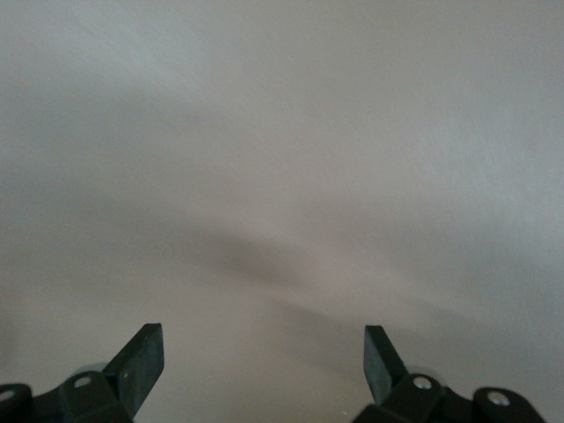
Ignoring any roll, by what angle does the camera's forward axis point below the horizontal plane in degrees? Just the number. 78
